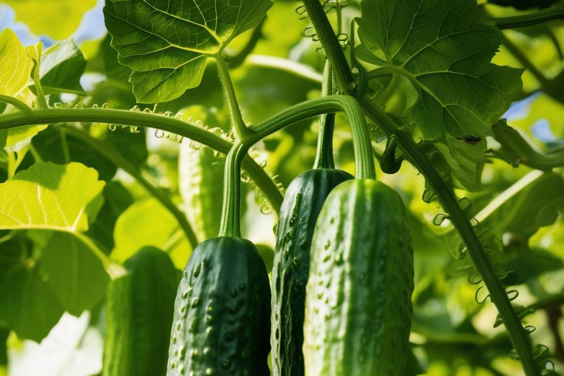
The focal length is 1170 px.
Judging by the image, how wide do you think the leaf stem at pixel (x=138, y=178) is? around 6 millimeters
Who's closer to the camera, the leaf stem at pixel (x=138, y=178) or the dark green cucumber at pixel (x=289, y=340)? the dark green cucumber
